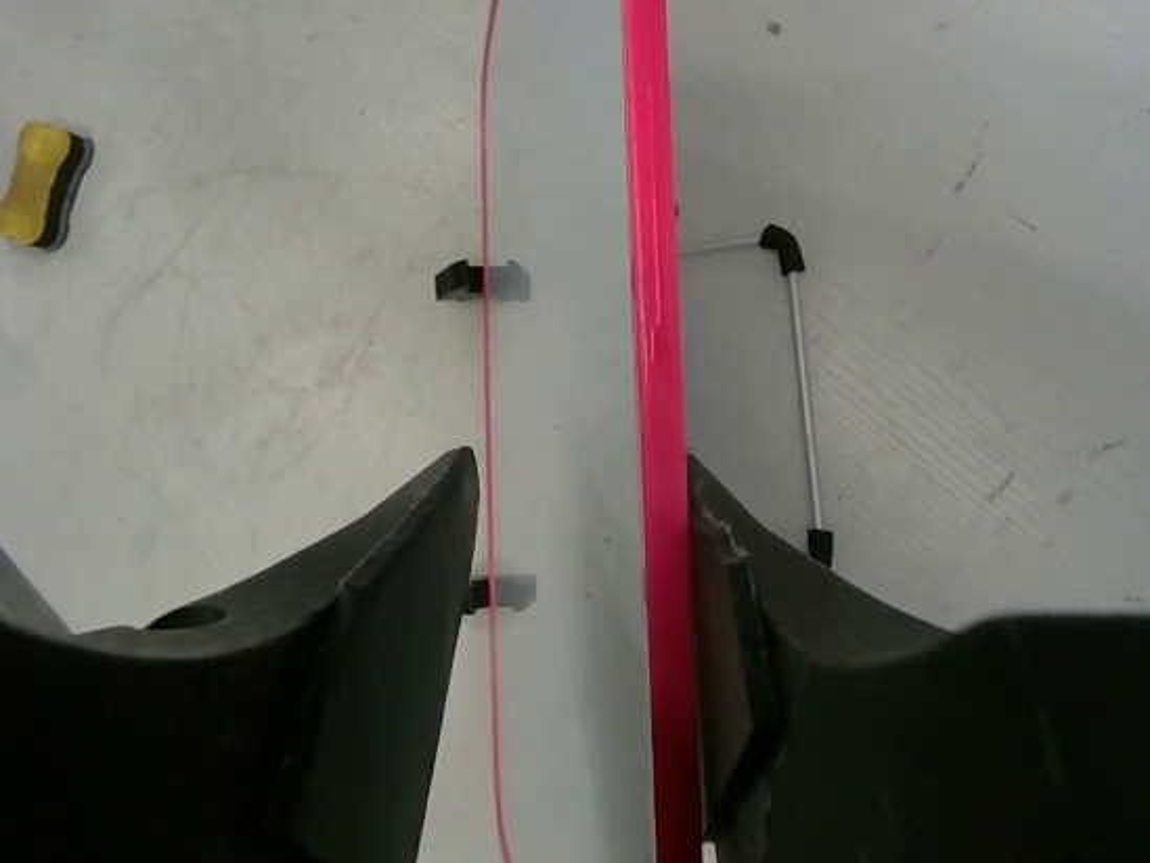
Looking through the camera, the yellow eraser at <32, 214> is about 0.473 metres away.
